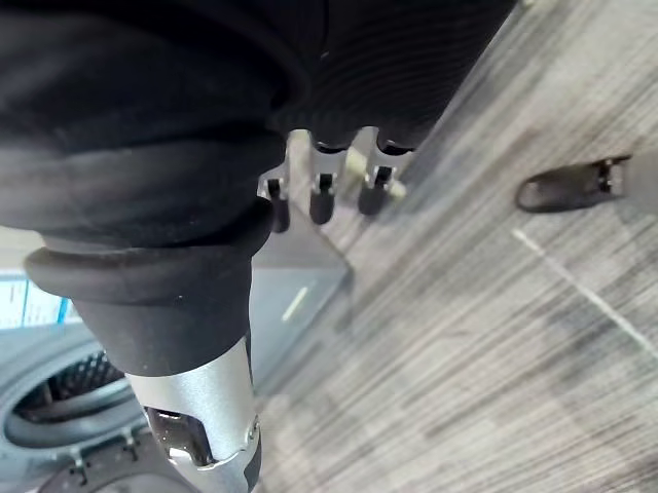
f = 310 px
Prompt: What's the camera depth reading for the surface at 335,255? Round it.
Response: 0.76 m

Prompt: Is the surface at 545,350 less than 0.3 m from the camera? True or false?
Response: false

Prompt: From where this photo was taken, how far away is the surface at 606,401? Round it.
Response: 0.49 m

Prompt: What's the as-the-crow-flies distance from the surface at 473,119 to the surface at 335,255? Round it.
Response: 0.39 m

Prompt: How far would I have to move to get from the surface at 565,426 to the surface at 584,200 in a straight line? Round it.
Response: 0.38 m

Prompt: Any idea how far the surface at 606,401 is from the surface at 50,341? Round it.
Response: 0.81 m

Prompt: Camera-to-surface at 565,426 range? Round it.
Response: 0.52 m

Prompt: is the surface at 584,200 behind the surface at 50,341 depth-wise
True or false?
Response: true

